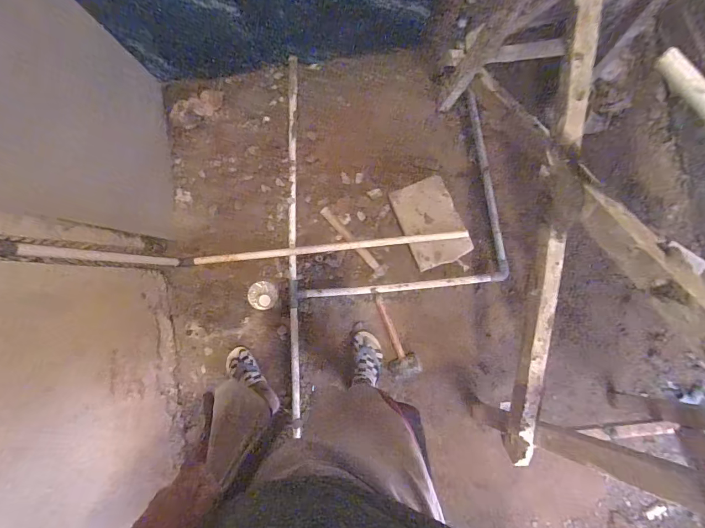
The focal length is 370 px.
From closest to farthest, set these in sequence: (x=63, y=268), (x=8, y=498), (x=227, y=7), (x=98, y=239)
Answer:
(x=8, y=498)
(x=63, y=268)
(x=98, y=239)
(x=227, y=7)

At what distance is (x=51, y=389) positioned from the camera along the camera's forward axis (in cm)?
78.9

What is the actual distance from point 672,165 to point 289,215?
106.0cm

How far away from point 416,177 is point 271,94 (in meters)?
0.615

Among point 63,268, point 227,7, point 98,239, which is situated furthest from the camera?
point 227,7

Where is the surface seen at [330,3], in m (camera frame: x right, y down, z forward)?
(-0.072, -0.863, 1.229)

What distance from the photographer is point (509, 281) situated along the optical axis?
4.413 ft

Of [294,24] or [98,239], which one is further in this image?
[294,24]

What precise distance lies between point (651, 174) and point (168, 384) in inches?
53.61

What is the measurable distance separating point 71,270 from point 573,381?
5.236ft

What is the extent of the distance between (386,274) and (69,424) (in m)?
0.970

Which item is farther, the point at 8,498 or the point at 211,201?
the point at 211,201

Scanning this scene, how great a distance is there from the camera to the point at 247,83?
4.448ft

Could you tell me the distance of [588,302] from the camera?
4.326 feet

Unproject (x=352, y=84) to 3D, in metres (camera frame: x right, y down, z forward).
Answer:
(-0.001, -0.643, 1.334)

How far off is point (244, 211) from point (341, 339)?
583 mm

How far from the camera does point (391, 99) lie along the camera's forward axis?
4.448ft

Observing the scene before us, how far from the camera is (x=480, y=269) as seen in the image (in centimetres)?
130.7

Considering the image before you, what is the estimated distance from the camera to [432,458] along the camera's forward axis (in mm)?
1319

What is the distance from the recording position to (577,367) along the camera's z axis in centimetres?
136.3

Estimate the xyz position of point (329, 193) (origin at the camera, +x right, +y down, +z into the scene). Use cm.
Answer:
(-8.3, -25.6, 134.2)

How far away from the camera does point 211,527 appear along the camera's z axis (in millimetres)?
380

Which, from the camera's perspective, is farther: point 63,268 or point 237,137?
point 237,137
